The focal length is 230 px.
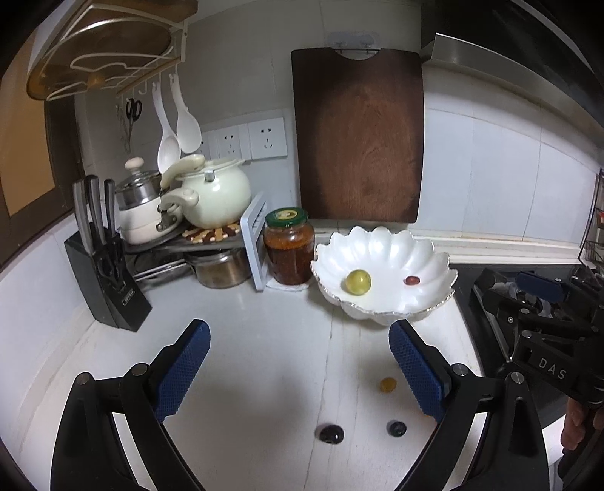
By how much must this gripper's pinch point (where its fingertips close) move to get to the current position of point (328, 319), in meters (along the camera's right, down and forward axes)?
(0.051, 0.077, 0.270)

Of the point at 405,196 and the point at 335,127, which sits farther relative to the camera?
the point at 405,196

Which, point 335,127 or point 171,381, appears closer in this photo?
point 171,381

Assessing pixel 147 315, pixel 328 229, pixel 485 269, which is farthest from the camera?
pixel 328 229

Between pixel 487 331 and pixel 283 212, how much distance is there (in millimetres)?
462

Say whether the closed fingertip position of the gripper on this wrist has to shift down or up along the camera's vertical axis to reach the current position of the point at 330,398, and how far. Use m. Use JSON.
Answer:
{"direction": "down", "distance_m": 0.159}

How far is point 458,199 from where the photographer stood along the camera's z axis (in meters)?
0.46

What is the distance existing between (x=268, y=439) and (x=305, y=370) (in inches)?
4.74

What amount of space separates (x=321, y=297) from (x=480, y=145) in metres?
0.52

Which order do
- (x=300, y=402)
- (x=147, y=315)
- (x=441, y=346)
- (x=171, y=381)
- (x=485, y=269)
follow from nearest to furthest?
(x=171, y=381) → (x=300, y=402) → (x=441, y=346) → (x=485, y=269) → (x=147, y=315)

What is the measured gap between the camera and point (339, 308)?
1.380ft

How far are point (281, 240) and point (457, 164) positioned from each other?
0.44 m

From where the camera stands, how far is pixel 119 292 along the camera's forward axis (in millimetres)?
359

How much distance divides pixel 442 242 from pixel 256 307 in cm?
47.7

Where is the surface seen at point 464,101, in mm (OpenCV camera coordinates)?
(365, -341, 327)

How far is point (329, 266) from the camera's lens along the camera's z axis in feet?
1.56

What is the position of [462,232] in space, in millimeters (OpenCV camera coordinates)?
(429, -63, 499)

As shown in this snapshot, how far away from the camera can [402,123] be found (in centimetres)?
37.6

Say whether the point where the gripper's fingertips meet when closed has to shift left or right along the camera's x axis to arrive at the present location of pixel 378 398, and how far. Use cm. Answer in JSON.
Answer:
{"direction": "right", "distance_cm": 10.9}

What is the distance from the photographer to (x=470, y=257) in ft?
1.64

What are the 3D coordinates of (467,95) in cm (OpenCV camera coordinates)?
(37.4, -35.7, 31.5)

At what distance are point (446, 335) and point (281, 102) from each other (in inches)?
22.02

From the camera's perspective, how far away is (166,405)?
60 millimetres

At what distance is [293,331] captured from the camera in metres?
0.38

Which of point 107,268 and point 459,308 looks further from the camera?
point 459,308

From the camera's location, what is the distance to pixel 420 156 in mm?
403

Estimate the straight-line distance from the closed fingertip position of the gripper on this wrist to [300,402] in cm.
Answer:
21.7
